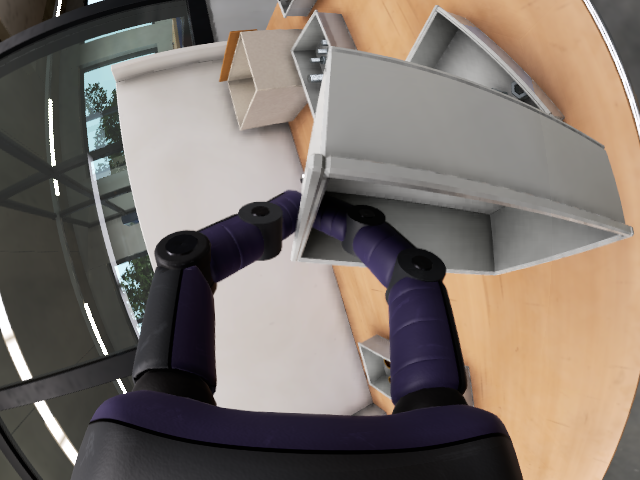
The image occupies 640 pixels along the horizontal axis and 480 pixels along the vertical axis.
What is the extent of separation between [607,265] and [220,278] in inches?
12.29

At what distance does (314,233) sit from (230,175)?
0.525 meters

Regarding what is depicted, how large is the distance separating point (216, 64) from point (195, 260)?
0.750 metres

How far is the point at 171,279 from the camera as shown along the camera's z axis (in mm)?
74

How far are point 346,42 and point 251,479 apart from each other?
496 mm

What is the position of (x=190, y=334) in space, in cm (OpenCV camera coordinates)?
(-3.1, 2.2, 6.3)

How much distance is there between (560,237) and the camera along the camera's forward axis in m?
0.132

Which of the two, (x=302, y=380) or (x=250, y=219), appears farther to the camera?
(x=302, y=380)

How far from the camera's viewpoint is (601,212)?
0.085 m

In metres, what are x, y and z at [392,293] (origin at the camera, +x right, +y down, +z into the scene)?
(0.023, 0.017, 0.090)

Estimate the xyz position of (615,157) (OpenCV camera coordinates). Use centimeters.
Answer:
(24.7, -6.9, 15.1)

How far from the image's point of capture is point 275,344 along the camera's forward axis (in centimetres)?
67.4

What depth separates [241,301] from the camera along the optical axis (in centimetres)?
64.7

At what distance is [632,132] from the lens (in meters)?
0.129

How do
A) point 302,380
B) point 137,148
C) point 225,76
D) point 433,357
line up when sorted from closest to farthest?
point 433,357 < point 137,148 < point 225,76 < point 302,380

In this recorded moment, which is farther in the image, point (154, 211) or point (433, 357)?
point (154, 211)

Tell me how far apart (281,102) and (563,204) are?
562 mm

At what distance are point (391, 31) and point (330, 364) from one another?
2.414 feet

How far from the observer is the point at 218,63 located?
0.635 metres

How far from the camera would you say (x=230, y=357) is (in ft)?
2.066

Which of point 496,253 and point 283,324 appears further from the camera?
point 283,324

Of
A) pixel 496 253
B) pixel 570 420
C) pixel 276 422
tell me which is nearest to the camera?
pixel 276 422

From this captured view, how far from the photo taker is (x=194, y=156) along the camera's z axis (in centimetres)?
61.4
